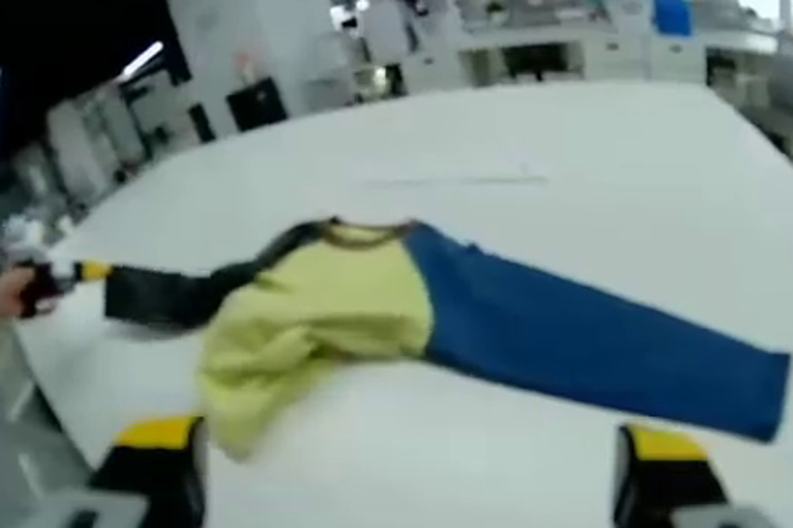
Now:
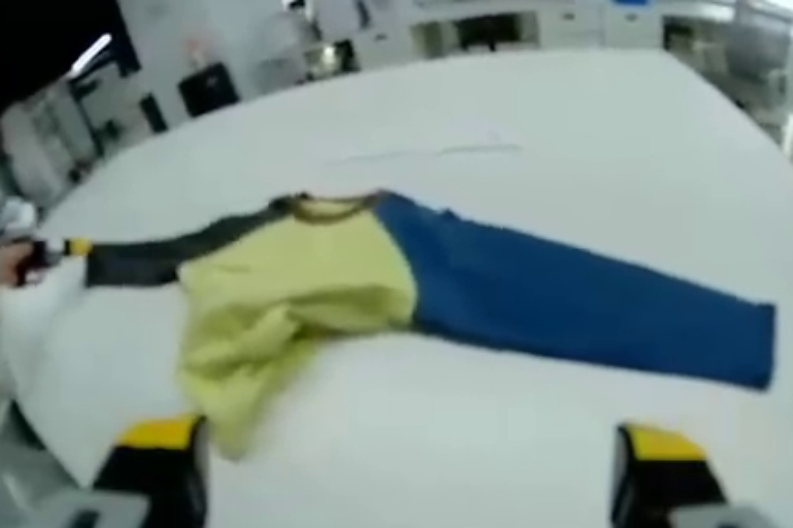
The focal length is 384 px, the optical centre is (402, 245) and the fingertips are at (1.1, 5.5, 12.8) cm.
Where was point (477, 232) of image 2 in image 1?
[499, 267]
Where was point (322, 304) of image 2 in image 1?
[341, 328]
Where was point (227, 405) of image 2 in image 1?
[236, 411]
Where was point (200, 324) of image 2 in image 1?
[224, 333]
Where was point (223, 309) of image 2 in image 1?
[247, 323]
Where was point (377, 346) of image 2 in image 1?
[391, 373]
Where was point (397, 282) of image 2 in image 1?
[416, 312]
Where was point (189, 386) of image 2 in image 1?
[204, 388]
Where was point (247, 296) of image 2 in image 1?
[271, 314]
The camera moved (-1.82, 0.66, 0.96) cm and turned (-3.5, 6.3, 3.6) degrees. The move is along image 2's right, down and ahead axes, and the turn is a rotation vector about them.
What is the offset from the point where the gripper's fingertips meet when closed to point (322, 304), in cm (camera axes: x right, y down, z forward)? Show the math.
Same point in image 1: (341, 328)
Lens distortion: small
With the camera's turn undone = (341, 328) rotated by (3.5, -6.3, -3.6) degrees = (302, 310)
Parallax in x = 302 - 322 = -20 px
Pixels from centre = 302 - 402 = -100 px
Depth = (focal length * move right - pixels from centre * move ahead) / parallax = (384 * (-1.82) - (-100) * 0.96) / (-20) = (-698.88 - (-96)) / (-20) = -602.88 / (-20) = 30.1 cm
Right of the camera = (x - centre x) * depth / focal length = (322 - 402) * 30.1 / 384 = -6.3 cm
Down from the camera = (y - centre y) * depth / focal length = (304 - 245) * 30.1 / 384 = 4.6 cm
From the fingertips = (right, down, depth) - fingertips = (-6.3, 4.6, 30.1) - (1.1, 5.5, 12.8) = (-7.4, -0.9, 17.3) cm
Would closing now pinch that exact spot? no
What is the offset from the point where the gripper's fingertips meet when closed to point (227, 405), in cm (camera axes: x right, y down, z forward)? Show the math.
Same point in image 1: (236, 411)
Lens distortion: too large to triangulate
Depth by eye ~ 23.8 cm
Right of the camera ~ -12.5 cm
Down from the camera ~ 11.5 cm
From the fingertips = (right, down, depth) - fingertips = (-12.5, 11.5, 23.8) - (1.1, 5.5, 12.8) = (-13.6, 6.0, 11.0) cm
Would closing now pinch that exact spot? no
